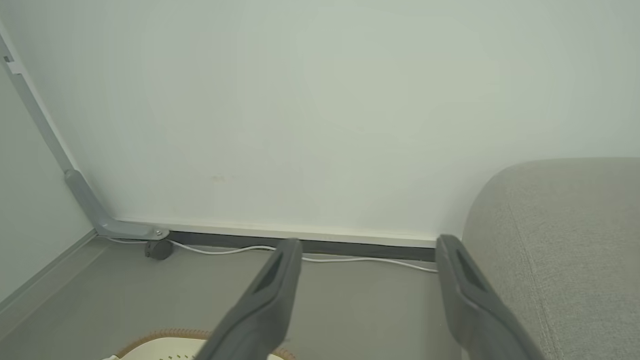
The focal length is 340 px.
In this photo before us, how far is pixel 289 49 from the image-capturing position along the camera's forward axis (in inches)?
25.90

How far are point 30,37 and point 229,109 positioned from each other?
0.457m

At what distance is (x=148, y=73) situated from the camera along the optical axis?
767 millimetres

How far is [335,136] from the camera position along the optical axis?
0.723 meters

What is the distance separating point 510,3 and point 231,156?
0.635 metres

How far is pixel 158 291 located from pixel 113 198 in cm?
32.6

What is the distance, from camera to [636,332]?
19.9 cm

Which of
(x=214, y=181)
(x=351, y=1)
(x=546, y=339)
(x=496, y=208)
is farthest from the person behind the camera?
(x=214, y=181)

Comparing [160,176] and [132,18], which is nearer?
[132,18]

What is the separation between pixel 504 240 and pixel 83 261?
1.081 meters

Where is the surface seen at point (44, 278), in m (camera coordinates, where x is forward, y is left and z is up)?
(0.868, 0.684, -0.246)

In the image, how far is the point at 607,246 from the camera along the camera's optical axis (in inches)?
10.69

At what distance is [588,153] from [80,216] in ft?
4.039

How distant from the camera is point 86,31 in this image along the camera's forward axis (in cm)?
75.2

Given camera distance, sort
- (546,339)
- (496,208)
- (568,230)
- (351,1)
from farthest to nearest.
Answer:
(351,1) → (496,208) → (568,230) → (546,339)

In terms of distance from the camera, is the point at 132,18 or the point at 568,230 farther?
the point at 132,18

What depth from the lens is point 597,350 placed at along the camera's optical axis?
0.664 feet

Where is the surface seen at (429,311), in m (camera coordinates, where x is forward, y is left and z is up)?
(0.680, -0.234, -0.285)

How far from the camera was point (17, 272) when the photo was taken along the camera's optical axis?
810mm

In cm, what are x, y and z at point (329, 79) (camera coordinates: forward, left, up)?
(66.5, -1.8, 19.2)

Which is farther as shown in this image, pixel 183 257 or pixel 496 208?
pixel 183 257

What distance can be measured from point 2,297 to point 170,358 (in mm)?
521

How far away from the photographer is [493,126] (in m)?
0.616
